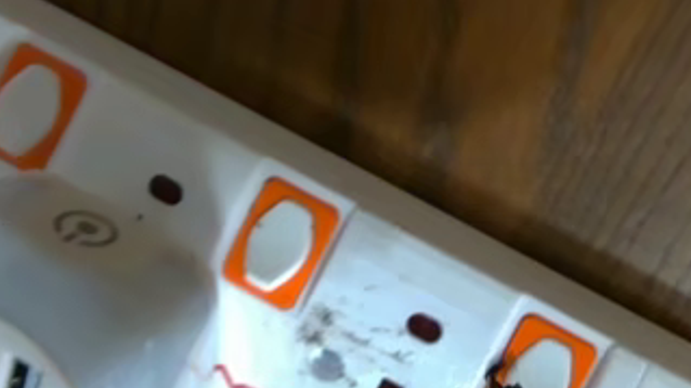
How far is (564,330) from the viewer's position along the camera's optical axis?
0.126 metres

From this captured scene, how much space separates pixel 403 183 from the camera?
148mm

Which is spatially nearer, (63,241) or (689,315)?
(63,241)

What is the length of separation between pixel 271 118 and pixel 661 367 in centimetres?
9.3

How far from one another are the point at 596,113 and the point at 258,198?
0.067m

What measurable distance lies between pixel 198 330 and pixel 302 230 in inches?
1.01

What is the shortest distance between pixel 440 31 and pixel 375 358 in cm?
6.4

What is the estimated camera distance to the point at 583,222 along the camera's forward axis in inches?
5.44

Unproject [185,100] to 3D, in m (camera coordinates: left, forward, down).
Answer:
(0.030, 0.143, -0.018)

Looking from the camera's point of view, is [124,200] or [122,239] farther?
[124,200]

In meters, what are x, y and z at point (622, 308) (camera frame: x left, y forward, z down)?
(-0.058, 0.141, 0.024)

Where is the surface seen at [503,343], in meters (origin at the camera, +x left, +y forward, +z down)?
(-0.030, 0.128, 0.028)

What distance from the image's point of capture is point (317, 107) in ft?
0.491

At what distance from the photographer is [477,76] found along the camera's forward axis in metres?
0.136

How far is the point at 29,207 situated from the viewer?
120 millimetres

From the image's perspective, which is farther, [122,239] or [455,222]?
[455,222]

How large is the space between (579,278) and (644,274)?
1.3 centimetres

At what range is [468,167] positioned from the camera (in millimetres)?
143

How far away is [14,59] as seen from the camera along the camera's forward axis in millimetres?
144

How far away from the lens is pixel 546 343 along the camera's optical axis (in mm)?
127

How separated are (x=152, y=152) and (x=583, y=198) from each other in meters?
0.084
